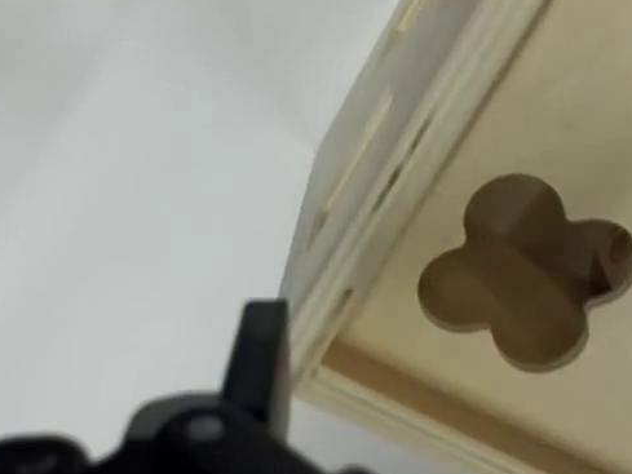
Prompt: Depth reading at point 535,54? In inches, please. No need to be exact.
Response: 6

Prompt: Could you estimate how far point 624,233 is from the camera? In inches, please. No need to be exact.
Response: 7

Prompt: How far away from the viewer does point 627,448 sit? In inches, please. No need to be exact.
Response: 8

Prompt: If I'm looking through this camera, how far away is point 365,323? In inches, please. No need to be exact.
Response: 7

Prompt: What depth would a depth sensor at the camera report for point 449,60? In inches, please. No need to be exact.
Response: 7

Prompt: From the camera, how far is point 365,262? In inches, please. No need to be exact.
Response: 7

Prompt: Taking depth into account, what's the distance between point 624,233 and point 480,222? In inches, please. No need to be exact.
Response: 1

